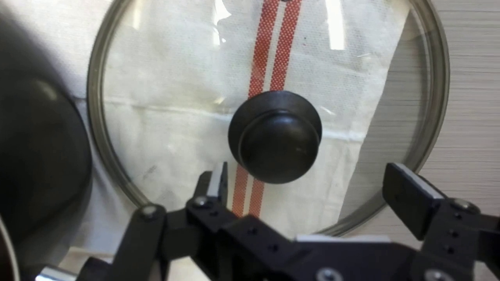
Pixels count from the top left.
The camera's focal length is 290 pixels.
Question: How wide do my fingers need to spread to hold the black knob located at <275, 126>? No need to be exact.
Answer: Looks like 5 cm.

